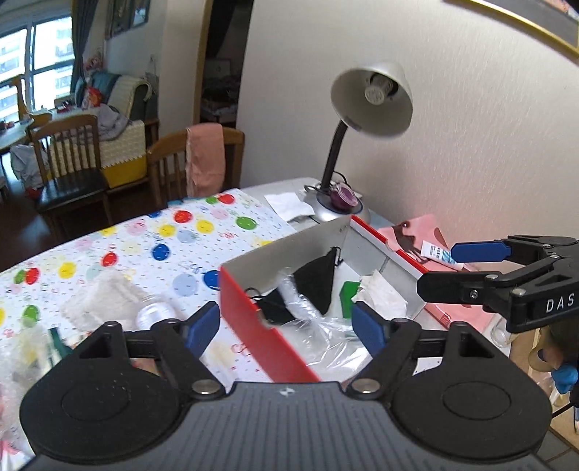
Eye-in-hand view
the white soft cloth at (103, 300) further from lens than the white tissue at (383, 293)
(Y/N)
N

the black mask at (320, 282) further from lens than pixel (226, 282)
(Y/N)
Y

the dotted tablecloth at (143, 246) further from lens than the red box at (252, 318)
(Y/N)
Y

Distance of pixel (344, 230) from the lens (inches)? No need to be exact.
Approximately 20 in

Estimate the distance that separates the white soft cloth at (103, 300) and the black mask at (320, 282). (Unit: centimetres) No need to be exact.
Approximately 34 cm

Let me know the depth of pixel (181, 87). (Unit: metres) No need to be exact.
Approximately 1.62 m

